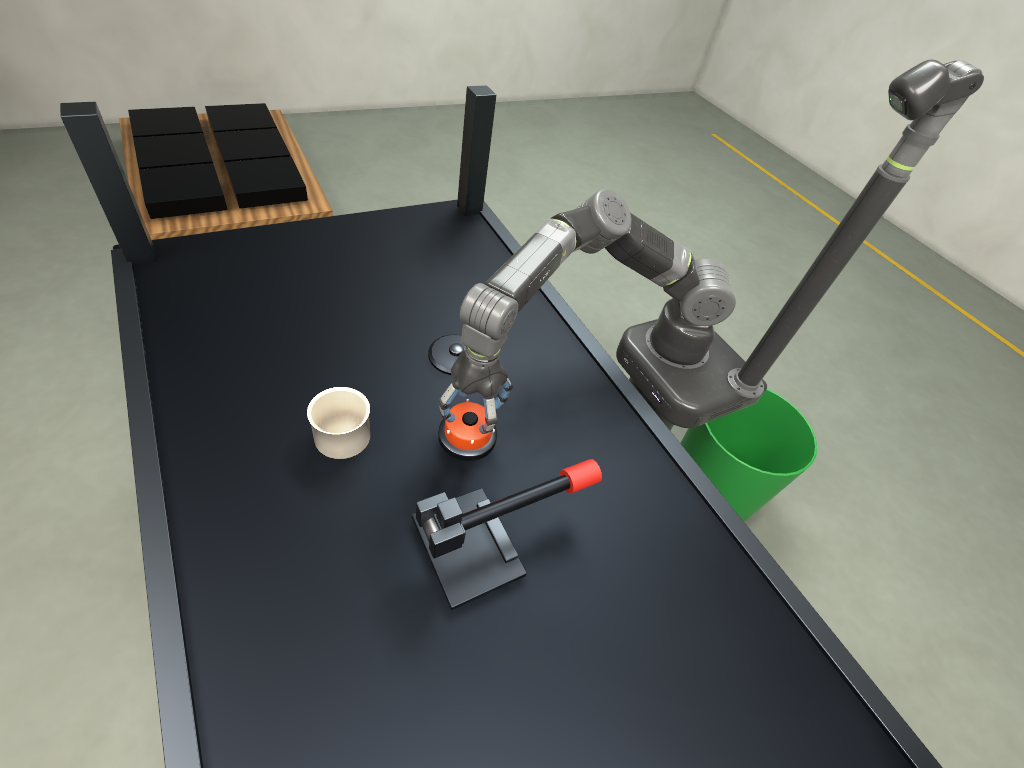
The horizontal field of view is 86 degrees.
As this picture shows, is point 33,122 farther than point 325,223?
Yes

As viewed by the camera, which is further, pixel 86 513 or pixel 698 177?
pixel 698 177

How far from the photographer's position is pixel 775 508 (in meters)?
2.119

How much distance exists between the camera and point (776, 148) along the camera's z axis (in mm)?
4497

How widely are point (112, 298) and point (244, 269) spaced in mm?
1424

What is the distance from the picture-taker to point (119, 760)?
1.335m

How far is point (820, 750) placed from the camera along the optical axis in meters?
0.834

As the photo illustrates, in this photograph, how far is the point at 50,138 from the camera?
3040 mm

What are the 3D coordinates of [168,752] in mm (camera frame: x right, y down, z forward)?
(-446, 479, 709)

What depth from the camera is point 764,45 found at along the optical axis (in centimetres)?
439.6

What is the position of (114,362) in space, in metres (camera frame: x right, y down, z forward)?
(-1.537, -0.083, 2.109)

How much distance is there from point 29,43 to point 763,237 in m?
4.252

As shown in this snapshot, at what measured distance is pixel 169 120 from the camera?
2.892 m

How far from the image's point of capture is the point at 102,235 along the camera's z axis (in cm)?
257.7

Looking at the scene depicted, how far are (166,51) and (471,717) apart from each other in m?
3.836

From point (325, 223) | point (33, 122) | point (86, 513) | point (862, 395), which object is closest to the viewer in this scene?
point (325, 223)

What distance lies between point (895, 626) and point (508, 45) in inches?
163.64

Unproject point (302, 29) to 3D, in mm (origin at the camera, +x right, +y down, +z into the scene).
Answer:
(-1282, -2170, 3339)

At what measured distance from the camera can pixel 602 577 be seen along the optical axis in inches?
37.97

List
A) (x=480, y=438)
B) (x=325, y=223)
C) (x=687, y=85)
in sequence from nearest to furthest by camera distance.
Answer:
(x=480, y=438) → (x=325, y=223) → (x=687, y=85)

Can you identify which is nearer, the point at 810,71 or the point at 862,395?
the point at 862,395

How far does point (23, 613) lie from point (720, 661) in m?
1.811

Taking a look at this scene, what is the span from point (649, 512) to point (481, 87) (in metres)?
1.153
